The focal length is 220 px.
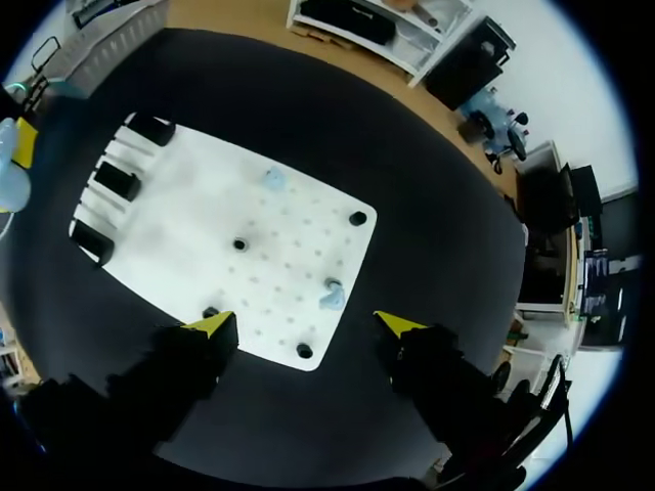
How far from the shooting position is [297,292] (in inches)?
6.82

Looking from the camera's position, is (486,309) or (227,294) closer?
(227,294)

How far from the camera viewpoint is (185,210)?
15.9 centimetres

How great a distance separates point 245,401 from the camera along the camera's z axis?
15.3cm

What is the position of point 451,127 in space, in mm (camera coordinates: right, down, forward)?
(1133, -915, 1332)

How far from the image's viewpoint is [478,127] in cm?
113.5

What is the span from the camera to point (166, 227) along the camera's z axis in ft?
0.502

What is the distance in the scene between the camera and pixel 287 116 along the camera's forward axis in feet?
0.650

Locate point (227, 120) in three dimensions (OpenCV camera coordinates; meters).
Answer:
(-0.086, -0.120, 0.183)

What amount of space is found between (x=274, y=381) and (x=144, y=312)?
0.133m

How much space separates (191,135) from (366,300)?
9.02 inches

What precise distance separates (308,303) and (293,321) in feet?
0.066

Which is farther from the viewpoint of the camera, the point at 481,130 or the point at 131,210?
the point at 481,130

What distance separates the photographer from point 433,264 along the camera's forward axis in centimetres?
21.7

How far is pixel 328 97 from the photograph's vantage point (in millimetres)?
214

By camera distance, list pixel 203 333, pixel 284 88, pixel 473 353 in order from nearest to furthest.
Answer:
pixel 203 333, pixel 284 88, pixel 473 353

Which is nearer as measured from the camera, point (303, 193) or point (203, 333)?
point (203, 333)

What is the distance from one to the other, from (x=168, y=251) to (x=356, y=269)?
0.538 ft

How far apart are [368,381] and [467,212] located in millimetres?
248

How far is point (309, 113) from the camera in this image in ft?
0.672

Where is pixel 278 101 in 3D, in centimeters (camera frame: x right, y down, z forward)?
(-3.7, -14.9, 19.9)

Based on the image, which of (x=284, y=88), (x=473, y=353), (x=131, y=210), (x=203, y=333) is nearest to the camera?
(x=203, y=333)

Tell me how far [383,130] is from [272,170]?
0.485ft
